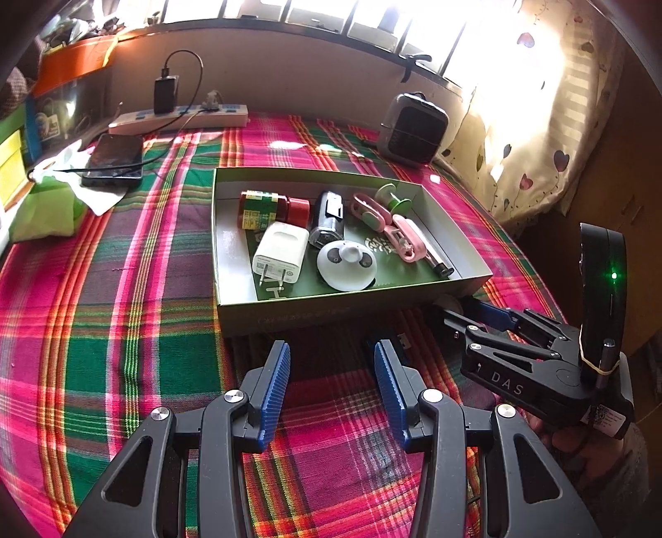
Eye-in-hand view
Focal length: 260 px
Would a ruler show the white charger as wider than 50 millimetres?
No
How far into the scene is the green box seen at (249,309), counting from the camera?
124 millimetres
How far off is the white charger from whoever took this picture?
171 millimetres
